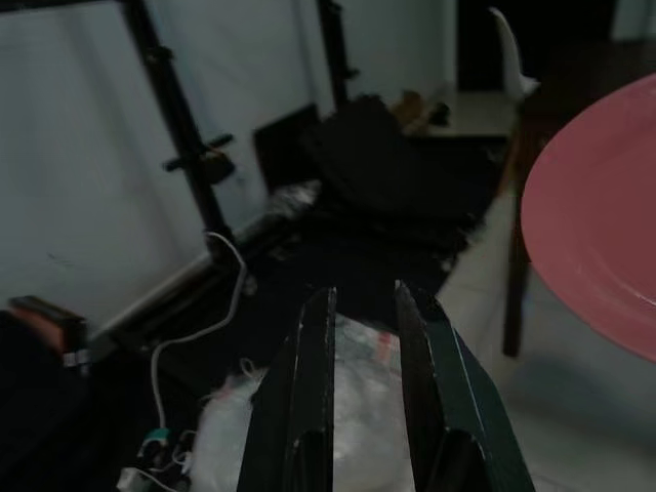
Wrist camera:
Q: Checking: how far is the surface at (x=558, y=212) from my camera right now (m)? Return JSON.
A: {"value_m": 0.261}
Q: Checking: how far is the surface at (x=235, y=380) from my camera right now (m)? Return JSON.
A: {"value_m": 1.004}
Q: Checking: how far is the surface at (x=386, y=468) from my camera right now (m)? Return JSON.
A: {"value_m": 0.791}
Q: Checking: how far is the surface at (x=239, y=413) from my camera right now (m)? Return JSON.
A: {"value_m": 0.876}
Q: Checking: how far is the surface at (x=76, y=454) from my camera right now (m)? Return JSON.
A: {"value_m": 0.940}
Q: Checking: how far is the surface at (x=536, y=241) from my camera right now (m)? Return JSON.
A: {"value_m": 0.251}
